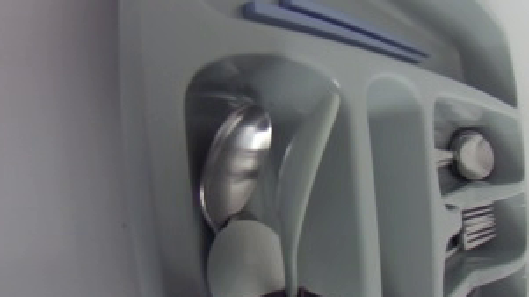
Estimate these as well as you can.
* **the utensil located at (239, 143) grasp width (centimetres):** 1.5
